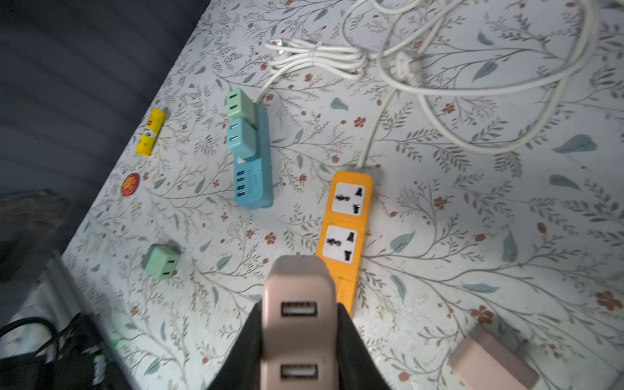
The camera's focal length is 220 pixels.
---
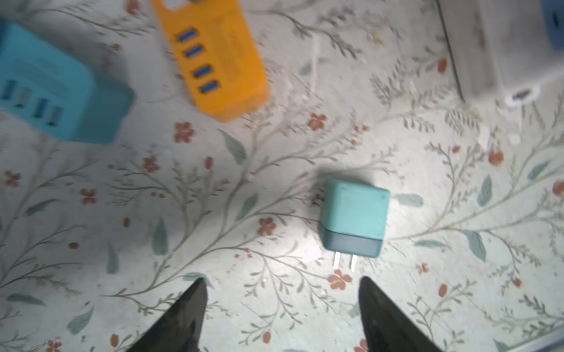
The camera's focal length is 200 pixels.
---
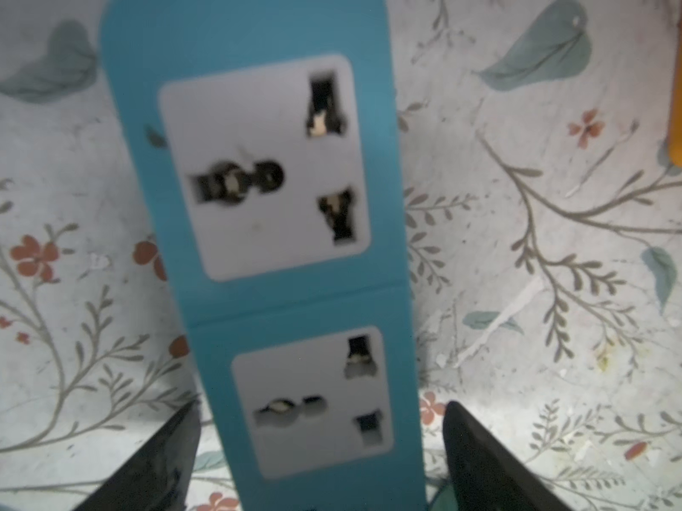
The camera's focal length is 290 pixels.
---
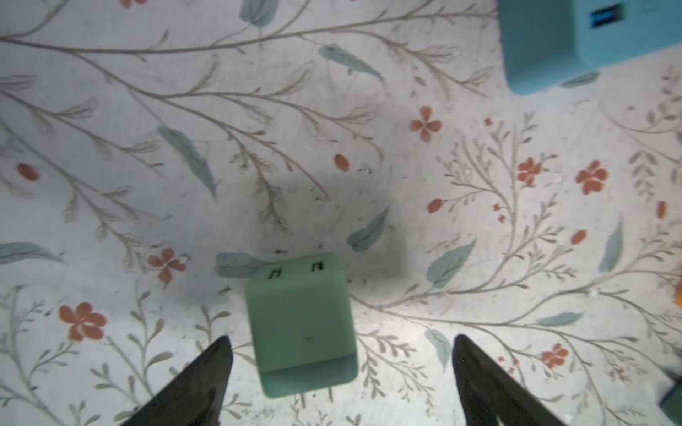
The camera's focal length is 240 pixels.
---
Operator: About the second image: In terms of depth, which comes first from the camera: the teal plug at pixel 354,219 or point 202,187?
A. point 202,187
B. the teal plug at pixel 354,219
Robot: B.
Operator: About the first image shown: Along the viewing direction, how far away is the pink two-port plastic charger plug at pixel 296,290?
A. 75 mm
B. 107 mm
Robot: A.
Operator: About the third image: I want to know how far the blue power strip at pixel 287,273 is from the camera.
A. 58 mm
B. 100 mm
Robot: A.
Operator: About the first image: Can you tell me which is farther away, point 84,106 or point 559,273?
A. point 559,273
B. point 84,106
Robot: B.
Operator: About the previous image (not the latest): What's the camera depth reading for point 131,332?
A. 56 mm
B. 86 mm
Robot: B.
